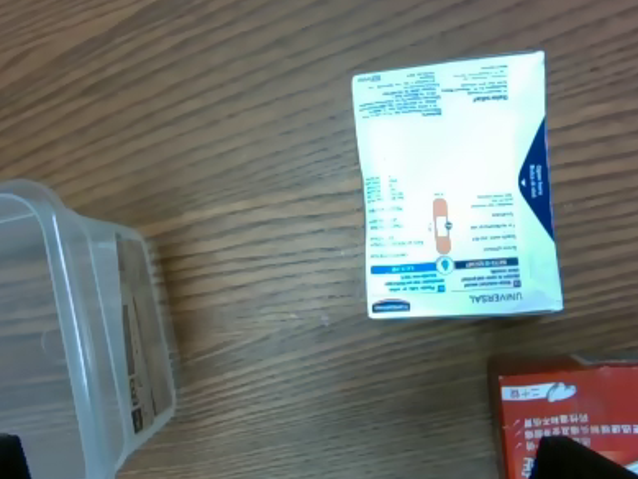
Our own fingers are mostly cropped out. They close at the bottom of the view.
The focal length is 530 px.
How far in front of the end effector tip, along its axis, is the white-and-blue box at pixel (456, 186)? Use centimetres. Return JSON.
=> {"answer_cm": 15.0}
In the left-right direction, how far is the white-and-blue box from the fingers? Use centimetres. Return JSON. Use signs: + is right.
=> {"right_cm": 7.8}
